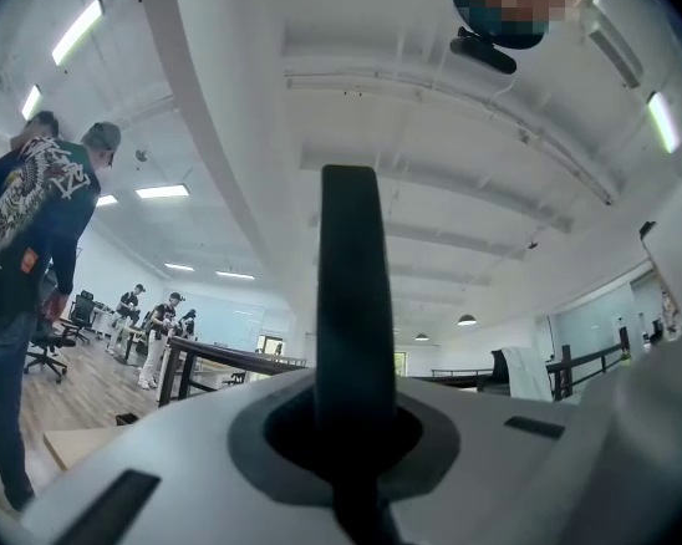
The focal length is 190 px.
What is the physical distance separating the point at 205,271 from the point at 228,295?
109.7 centimetres

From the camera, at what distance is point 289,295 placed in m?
3.521

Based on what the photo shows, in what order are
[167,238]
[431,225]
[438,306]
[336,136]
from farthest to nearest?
[438,306] → [167,238] → [431,225] → [336,136]

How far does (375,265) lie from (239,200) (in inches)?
67.33

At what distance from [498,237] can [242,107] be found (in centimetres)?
475.0

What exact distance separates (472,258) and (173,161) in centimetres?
652.3

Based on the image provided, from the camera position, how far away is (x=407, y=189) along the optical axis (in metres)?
2.820

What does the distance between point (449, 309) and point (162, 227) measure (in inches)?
365.94

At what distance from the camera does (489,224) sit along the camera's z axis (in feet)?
10.247

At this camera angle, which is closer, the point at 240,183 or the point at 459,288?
the point at 240,183

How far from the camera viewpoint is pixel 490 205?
2.740 meters

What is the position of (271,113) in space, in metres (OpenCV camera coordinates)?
(-0.677, -1.598, 1.470)

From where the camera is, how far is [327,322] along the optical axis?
66mm

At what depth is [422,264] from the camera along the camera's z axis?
14.916 ft

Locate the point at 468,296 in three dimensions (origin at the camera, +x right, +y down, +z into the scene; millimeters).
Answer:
(4097, 779, 5378)

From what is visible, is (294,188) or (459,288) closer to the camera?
(294,188)

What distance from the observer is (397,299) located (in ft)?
20.075

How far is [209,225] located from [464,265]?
638.1cm

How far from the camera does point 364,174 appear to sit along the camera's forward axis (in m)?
0.087

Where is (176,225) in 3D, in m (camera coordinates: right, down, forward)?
(-4.290, -1.226, 3.825)

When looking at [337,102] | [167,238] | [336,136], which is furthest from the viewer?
[167,238]

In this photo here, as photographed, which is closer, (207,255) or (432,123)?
(432,123)

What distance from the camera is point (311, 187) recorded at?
9.502ft
